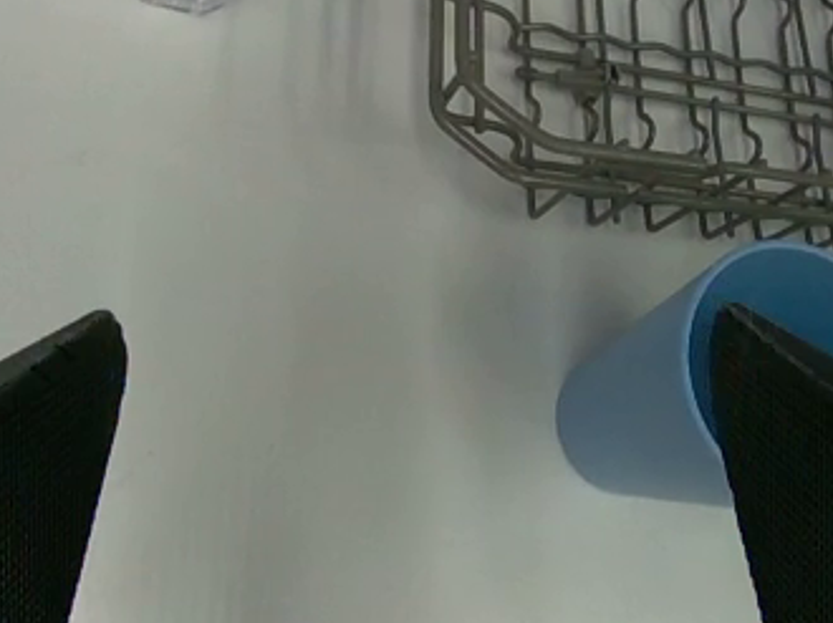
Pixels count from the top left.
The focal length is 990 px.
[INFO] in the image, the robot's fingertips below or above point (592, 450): above
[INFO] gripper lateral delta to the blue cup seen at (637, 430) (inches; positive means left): -3
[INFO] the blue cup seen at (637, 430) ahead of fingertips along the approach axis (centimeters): 7
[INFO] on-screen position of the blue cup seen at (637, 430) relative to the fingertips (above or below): below
